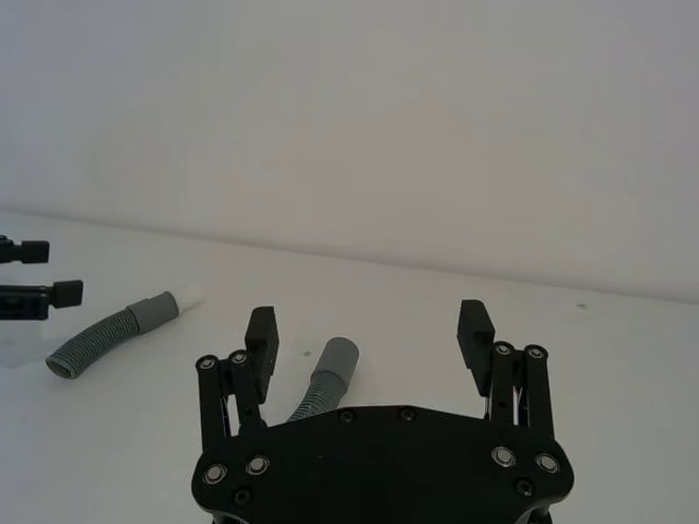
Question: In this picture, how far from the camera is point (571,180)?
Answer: The depth of point (571,180) is 41.3 cm.

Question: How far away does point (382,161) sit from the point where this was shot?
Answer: In this image, the depth of point (382,161) is roughly 44.2 cm.

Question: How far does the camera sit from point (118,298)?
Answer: Seen from the camera, point (118,298) lies at a depth of 43.3 cm.

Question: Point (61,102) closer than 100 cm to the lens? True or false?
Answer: true

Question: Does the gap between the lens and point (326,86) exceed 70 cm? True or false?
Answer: false

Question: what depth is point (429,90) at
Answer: Point (429,90) lies at roughly 39.5 cm from the camera.

